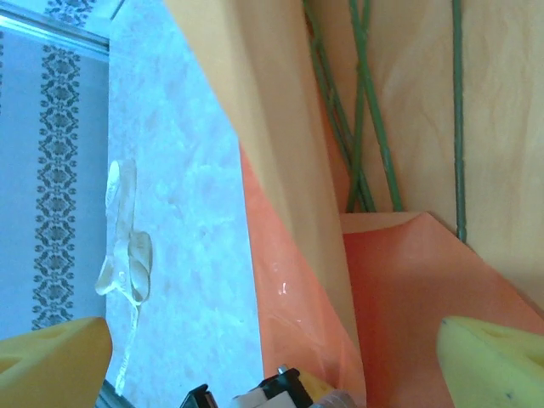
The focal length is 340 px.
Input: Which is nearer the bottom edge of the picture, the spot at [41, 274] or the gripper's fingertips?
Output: The gripper's fingertips are nearer the bottom of the picture than the spot at [41, 274].
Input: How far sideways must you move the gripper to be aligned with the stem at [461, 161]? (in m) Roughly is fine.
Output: My estimate is 0.10 m right.
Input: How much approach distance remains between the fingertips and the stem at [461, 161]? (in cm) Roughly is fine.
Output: Approximately 10 cm.
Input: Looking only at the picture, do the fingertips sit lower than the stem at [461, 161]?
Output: Yes.
